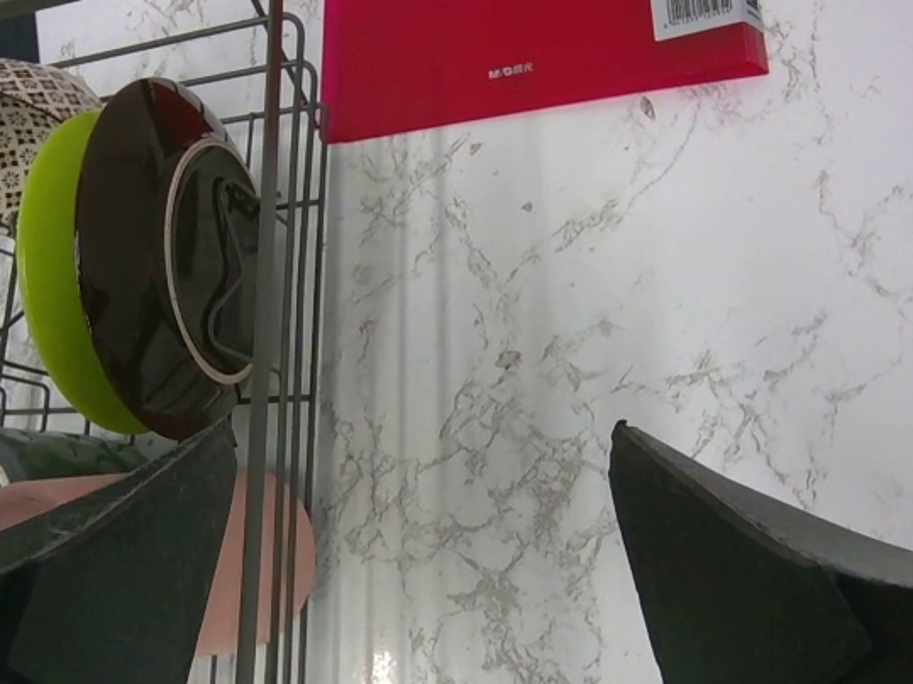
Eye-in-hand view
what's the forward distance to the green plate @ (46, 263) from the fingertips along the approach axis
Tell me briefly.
105 mm from the fingertips.
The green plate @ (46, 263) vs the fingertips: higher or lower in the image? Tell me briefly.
The green plate @ (46, 263) is higher in the image.
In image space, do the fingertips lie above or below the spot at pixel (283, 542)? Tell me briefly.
The fingertips appear above the spot at pixel (283, 542) in the image.
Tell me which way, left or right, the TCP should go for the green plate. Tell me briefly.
Left, judging by the image.
